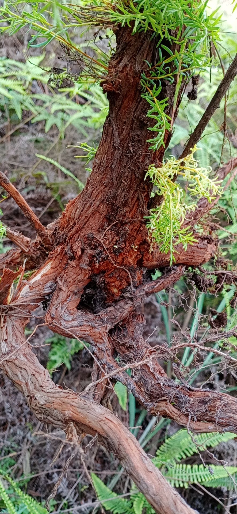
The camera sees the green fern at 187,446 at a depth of 398 millimetres.
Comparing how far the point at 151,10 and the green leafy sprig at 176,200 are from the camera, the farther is the green leafy sprig at 176,200.
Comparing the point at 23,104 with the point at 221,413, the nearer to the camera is the point at 221,413.
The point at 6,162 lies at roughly 517 millimetres from the camera.
